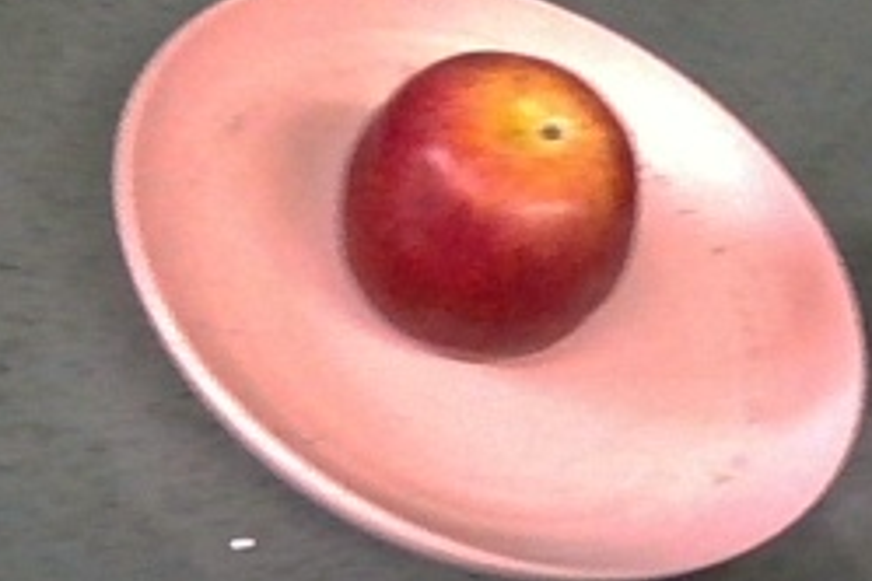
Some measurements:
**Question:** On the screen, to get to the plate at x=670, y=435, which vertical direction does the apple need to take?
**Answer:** down

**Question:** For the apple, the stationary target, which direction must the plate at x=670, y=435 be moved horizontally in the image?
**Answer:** left

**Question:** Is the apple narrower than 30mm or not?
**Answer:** no

